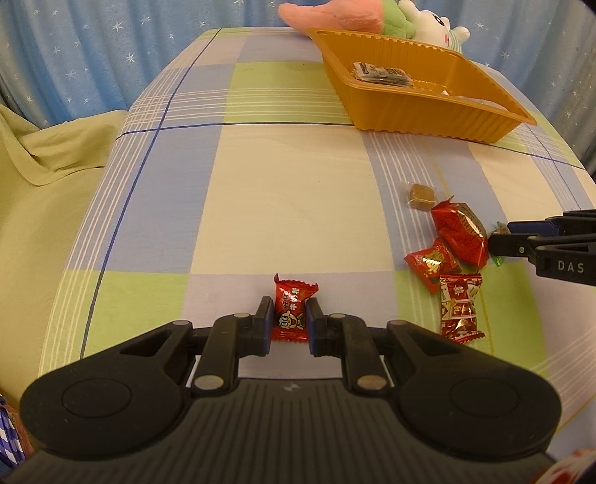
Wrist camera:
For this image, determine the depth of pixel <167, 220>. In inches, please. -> 8 inches.
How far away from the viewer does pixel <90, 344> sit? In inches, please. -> 6 inches.
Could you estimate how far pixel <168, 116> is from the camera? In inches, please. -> 11 inches.
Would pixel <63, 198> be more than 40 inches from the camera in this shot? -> Nope.
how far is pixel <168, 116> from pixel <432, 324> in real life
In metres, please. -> 0.34 metres.
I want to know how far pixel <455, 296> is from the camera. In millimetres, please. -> 163 millimetres.
